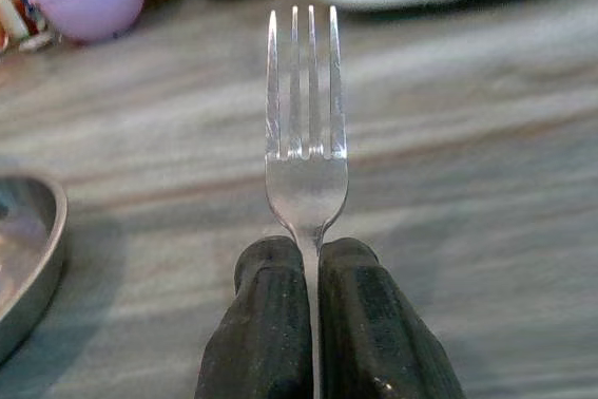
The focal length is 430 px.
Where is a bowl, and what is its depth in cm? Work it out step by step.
Location: (88, 13)
Edge pixels: (43, 14), (138, 14)
Size in pixels = 138 - 43 = 95 px
Real size ≈ 10.2 cm
Distance from the camera = focal length * real size / size in pixels = 430 * 10.2 / 95 = 46.2 cm
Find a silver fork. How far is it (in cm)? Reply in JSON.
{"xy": [308, 181], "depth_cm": 11.9}
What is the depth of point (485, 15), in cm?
29.1
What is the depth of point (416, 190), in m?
0.18
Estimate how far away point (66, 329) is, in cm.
16.3
